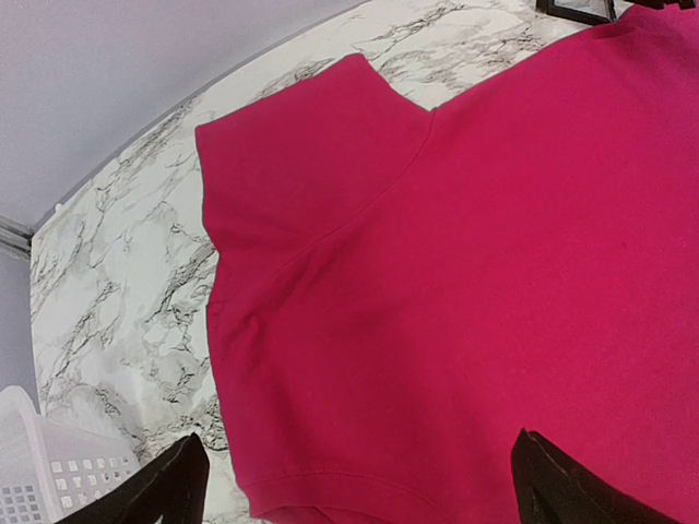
Operator: Along the approach vector, what's the offset from the TCP to the clothing at pixel <462, 273> (cm)?
Robot: Approximately 12.7cm.
Operator: How far does the clothing at pixel <462, 273> sit to either side of the jaws (cm)?
Robot: Something like 6.1cm right.
